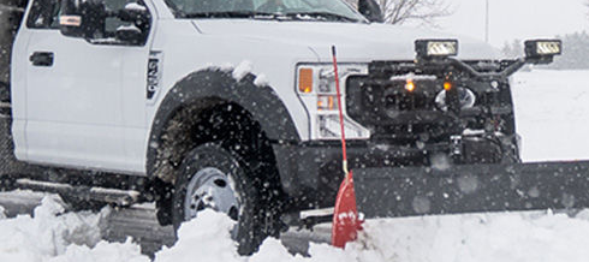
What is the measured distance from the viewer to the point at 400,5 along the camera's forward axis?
5493cm

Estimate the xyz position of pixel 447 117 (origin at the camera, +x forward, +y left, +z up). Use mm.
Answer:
(6192, -821, 74)

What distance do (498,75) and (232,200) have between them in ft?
5.33

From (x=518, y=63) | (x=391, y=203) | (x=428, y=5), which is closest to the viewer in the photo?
(x=391, y=203)

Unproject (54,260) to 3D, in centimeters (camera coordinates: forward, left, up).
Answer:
(598, 123, -66)

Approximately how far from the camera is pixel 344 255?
557cm

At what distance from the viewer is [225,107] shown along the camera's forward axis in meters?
6.68

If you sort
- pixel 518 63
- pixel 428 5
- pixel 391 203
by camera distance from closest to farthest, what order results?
pixel 391 203 < pixel 518 63 < pixel 428 5

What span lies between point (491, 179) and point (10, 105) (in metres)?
3.91

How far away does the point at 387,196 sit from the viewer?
530cm

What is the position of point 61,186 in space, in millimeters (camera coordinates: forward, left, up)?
(7654, 1533, -368)

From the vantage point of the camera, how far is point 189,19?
6.79 m

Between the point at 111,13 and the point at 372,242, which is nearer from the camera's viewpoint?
the point at 372,242

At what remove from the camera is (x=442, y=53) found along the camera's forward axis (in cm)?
596

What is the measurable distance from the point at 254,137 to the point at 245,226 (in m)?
0.58

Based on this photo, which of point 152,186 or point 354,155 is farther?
point 152,186

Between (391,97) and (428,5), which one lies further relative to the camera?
(428,5)

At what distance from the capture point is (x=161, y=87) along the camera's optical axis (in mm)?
6742

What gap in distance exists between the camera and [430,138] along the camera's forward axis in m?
6.22

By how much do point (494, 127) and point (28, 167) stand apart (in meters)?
3.29

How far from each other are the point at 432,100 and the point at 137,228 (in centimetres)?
322

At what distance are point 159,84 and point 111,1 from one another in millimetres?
932

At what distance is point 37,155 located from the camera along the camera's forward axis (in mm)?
7671
